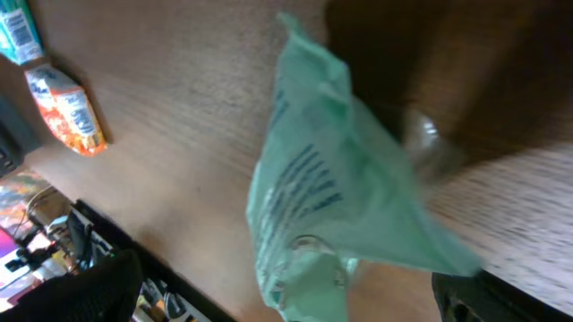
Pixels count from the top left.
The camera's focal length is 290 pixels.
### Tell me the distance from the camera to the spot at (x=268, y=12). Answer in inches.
~4.2 in.

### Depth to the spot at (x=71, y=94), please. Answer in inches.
~9.6 in.

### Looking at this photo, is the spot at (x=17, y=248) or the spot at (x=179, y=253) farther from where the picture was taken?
The spot at (x=17, y=248).

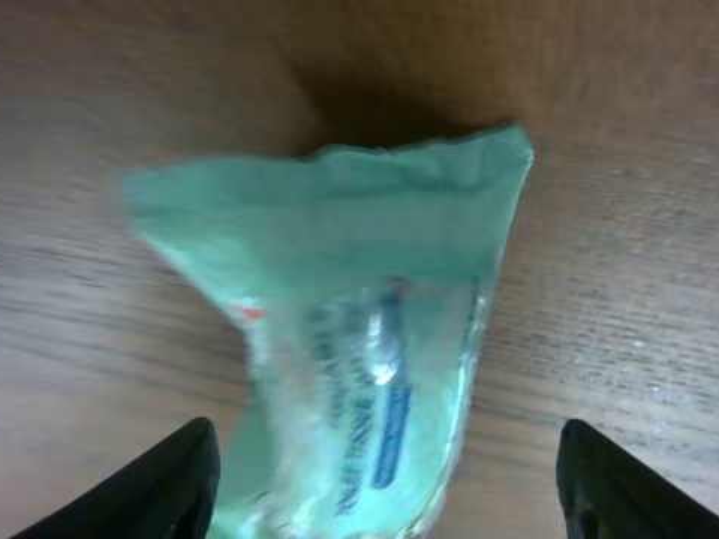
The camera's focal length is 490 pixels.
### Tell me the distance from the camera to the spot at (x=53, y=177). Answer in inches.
~5.3 in.

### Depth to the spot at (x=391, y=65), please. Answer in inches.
~4.1 in.

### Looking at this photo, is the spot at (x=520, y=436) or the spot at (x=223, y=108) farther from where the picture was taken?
The spot at (x=520, y=436).

